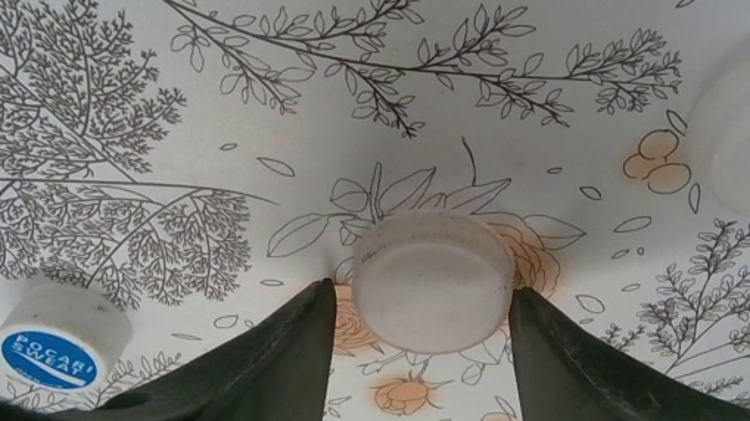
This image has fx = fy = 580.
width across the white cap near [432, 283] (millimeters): 39
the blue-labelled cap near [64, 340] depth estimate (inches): 5.9
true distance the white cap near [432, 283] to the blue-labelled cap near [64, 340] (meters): 0.098
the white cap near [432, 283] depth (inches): 5.4
